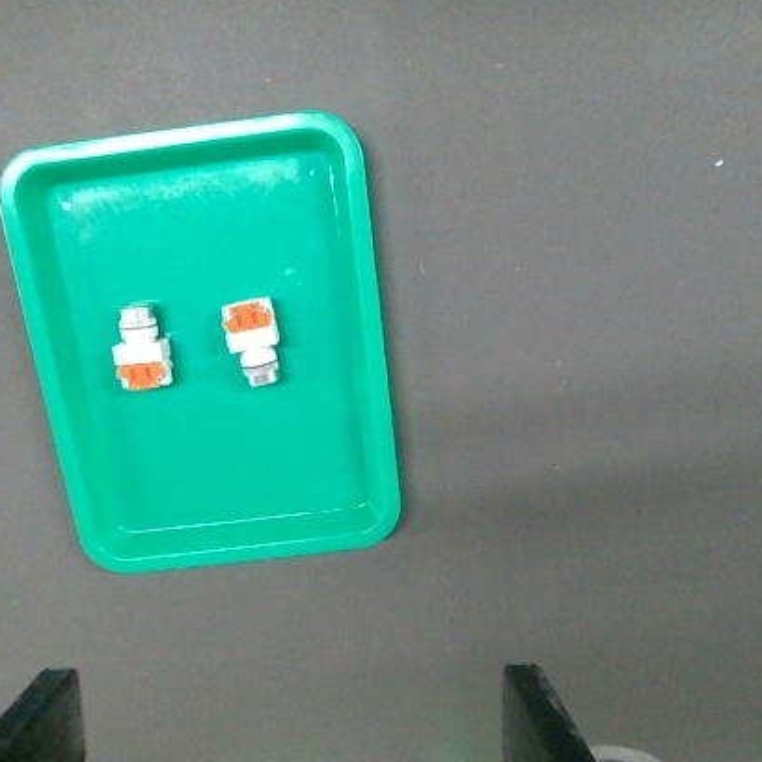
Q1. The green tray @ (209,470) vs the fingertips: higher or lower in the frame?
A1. higher

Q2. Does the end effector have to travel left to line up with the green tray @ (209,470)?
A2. yes

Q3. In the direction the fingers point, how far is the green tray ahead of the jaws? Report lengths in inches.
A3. about 17.2 inches

